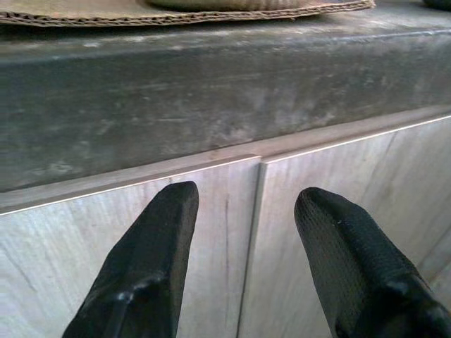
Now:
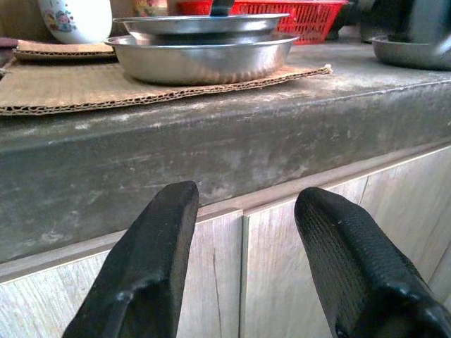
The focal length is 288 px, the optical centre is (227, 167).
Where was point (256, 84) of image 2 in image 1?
[287, 13]
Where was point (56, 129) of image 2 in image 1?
[62, 45]
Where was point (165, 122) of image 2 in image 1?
[186, 46]
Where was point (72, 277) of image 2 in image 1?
[82, 212]
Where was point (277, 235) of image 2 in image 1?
[294, 186]
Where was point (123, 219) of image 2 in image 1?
[136, 155]
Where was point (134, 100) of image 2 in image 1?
[150, 19]
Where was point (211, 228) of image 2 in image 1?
[227, 173]
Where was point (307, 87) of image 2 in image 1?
[344, 23]
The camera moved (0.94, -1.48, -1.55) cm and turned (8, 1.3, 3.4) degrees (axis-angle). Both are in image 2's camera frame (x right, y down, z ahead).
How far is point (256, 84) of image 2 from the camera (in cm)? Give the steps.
In image 1: (287, 13)
Lens distortion: small
Without the rotation = (287, 13) rotated by (-8, -1.3, -3.4) degrees = (269, 59)
Shift in y = 59 - 84 = -25 px
Pixels from centre = 59 - 167 = -108 px
Depth = (focal length · move down - pixels from centre · move ahead) / shift = (288 · (-1.48) - (-108) · (-1.55)) / (-25) = (-426.24 - 167.4) / (-25) = -593.64 / (-25) = 23.7 cm
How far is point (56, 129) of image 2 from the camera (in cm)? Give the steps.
In image 1: (62, 45)
Lens distortion: small
Without the rotation = (62, 45) rotated by (-8, -1.3, -3.4) degrees = (55, 98)
Shift in y = 98 - 129 = -31 px
Pixels from centre = 98 - 167 = -69 px
Depth = (focal length · move down - pixels from centre · move ahead) / shift = (288 · (-1.48) - (-69) · (-1.55)) / (-31) = (-426.24 - 106.95) / (-31) = -533.19 / (-31) = 17.2 cm
